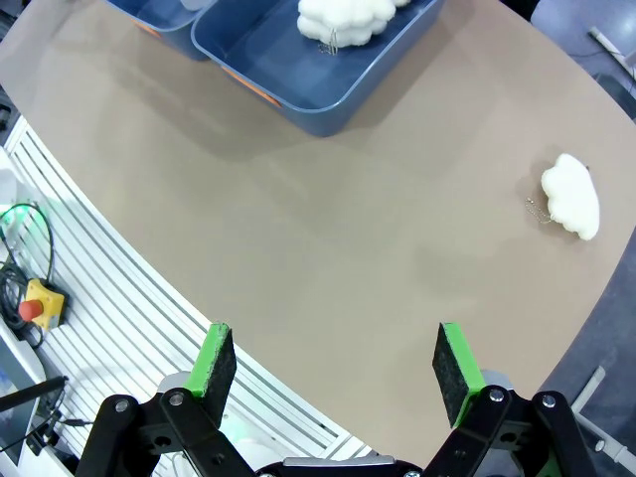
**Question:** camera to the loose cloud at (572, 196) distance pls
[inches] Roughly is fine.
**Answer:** Somewhere near 14 in.

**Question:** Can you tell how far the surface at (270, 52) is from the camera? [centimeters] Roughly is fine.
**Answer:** Depth: 41 cm.

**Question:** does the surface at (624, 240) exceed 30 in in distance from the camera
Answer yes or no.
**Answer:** no

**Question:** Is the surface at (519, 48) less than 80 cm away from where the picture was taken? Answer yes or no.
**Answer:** yes

